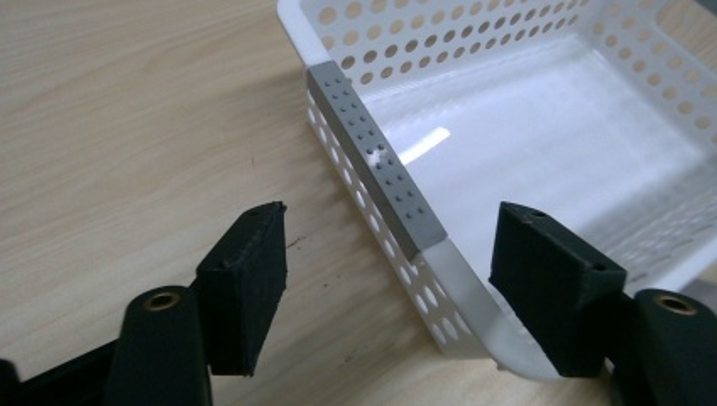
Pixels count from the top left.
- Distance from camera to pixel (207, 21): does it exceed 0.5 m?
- No.
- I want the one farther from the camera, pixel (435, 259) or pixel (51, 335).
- It would be pixel (51, 335).
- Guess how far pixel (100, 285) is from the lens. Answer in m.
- 0.161 m or so.
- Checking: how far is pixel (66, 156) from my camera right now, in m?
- 0.188 m from the camera.
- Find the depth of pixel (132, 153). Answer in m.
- Around 0.193 m.
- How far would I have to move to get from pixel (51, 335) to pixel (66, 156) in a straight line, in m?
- I get 0.090 m.
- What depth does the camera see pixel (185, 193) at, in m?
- Around 0.187 m.
